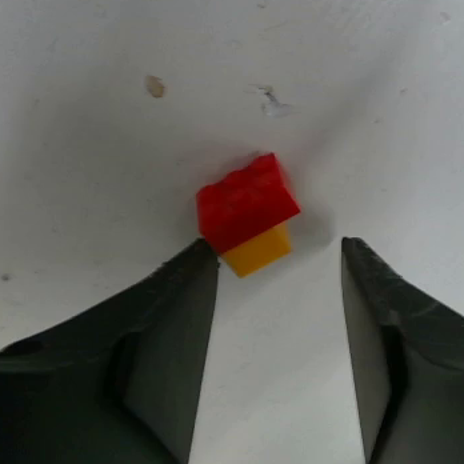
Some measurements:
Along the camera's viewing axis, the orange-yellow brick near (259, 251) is 13 cm out.
